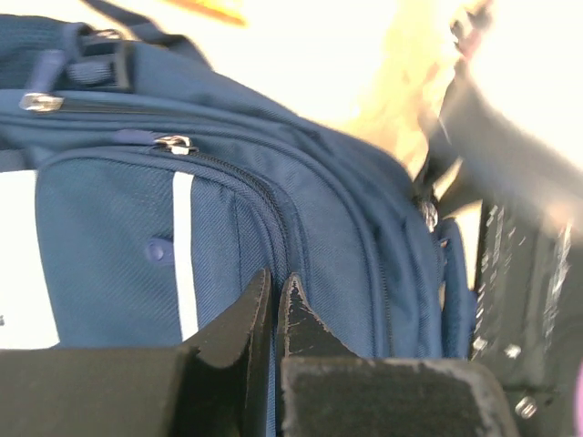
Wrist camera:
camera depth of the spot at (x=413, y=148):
29 cm.
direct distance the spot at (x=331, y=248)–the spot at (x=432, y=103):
19 cm.
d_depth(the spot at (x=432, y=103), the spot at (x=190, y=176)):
13 cm.
